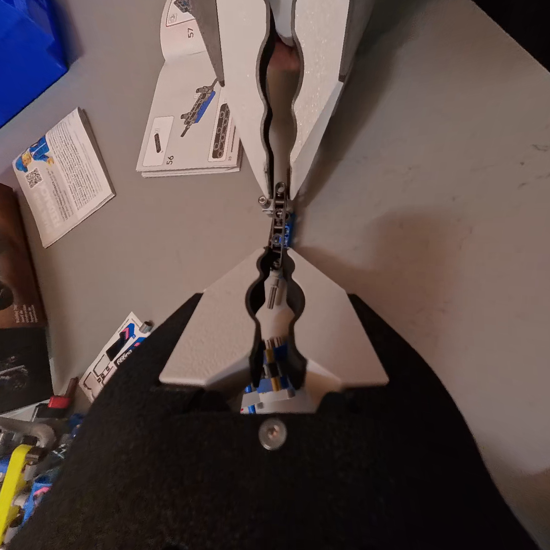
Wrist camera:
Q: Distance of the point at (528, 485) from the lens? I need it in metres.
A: ~0.122 metres
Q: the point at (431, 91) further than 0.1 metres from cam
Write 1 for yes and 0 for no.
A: 1
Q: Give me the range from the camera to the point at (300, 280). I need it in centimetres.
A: ~10.5 centimetres
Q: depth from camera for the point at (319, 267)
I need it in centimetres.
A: ~17.1 centimetres
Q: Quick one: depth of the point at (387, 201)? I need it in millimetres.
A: ~165 millimetres
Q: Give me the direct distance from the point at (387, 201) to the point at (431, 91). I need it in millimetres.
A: ~88 millimetres
